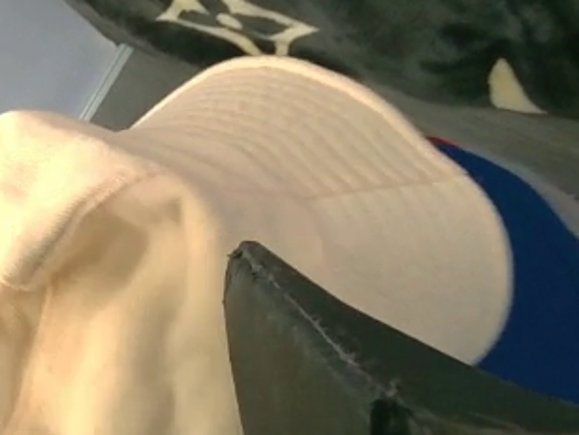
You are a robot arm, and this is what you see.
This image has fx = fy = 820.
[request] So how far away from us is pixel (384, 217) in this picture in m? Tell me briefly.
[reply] Roughly 0.224 meters from the viewpoint.
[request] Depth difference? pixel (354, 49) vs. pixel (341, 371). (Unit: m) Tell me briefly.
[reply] 0.400 meters, approximately.
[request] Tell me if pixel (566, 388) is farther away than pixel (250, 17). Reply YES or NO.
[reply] NO
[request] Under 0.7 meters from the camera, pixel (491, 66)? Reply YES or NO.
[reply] YES
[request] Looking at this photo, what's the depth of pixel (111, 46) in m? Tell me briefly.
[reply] Roughly 0.842 meters.
